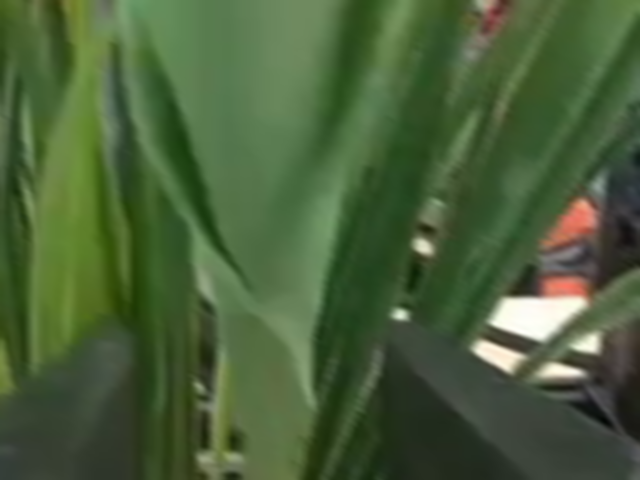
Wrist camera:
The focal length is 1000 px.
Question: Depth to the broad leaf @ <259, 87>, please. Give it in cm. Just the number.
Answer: 9.0

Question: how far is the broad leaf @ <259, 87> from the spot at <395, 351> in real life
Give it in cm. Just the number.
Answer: 3.0

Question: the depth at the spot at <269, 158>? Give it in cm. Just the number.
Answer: 9.3

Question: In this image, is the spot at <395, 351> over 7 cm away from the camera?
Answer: Yes

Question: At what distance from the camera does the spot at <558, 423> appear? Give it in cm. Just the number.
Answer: 8.4

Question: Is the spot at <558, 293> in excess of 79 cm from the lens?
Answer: No

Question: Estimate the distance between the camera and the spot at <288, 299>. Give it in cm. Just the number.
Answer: 10.0

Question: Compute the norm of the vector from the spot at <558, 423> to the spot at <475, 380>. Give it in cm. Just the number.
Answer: 1.0

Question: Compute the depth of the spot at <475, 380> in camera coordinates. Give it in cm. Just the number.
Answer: 9.2

